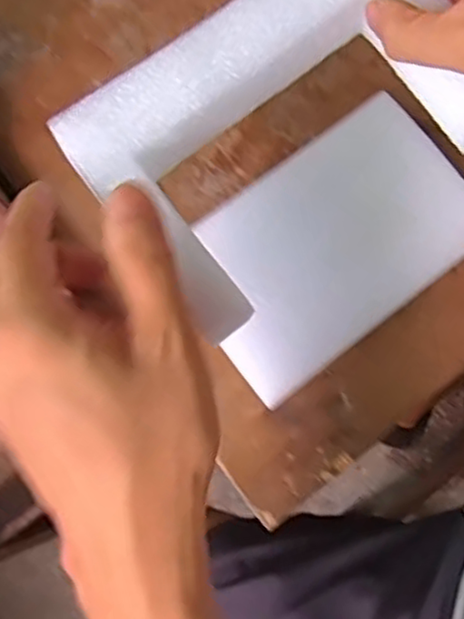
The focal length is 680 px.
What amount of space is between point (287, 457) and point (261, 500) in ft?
0.09

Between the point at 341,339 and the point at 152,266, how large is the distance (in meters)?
0.18

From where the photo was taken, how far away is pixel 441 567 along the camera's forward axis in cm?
48.0

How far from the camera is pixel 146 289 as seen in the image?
0.24 meters

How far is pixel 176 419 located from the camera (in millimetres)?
234

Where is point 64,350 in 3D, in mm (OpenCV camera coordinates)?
(-54, 13, 228)

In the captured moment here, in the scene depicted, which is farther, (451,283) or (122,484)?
(451,283)

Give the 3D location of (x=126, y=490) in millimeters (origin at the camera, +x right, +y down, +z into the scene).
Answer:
(-34, 59, 229)

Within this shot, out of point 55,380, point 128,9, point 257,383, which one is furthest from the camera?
point 128,9

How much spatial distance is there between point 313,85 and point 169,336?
0.26 metres

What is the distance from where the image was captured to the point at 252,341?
390mm

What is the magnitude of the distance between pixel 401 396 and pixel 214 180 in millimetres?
174

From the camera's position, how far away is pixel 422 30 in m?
0.28

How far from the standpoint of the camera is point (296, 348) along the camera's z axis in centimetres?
39.1

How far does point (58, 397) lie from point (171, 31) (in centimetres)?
30.1

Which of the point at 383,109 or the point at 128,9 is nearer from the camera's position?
the point at 383,109

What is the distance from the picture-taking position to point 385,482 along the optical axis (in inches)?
45.70

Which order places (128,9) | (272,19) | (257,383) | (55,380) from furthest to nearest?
(128,9)
(257,383)
(272,19)
(55,380)

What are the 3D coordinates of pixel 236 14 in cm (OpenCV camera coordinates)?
(0.2, -12.8, 29.6)

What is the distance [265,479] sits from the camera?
15.37 inches

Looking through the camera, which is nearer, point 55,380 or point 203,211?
point 55,380

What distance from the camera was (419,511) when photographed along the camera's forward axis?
1151mm
